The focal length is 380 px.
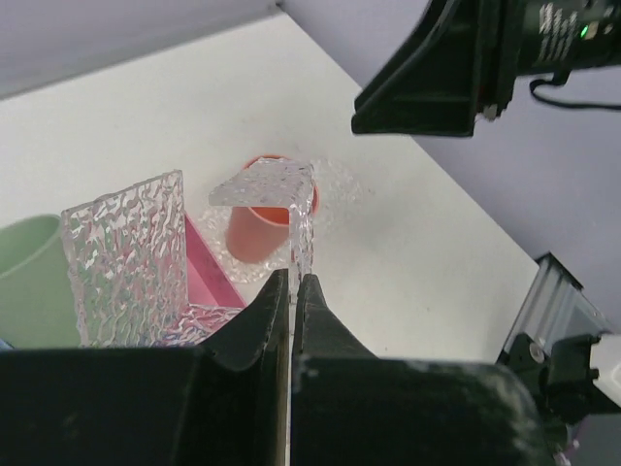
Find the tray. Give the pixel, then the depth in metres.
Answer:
(126, 248), 0.159 metres

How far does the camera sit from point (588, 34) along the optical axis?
0.218 meters

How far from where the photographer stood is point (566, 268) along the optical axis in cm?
72.5

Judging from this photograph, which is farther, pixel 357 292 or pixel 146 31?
pixel 146 31

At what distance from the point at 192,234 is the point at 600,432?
684mm

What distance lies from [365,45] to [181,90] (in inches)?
14.59

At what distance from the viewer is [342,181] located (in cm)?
61.0

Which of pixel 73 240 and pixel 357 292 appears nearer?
pixel 73 240

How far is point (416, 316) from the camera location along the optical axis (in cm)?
55.1

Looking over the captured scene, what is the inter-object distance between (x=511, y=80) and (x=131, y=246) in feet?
0.759

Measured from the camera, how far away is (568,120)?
59.2 centimetres

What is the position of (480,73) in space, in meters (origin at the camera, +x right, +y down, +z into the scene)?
(0.105, -0.100, 0.230)

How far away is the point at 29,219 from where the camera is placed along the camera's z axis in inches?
11.48

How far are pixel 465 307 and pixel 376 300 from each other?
0.528 ft

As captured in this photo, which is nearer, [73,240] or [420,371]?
[420,371]

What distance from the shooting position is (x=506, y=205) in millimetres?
728

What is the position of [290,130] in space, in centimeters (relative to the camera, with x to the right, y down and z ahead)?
(-2.9, -17.2, 61.6)

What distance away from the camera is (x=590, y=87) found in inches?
21.81
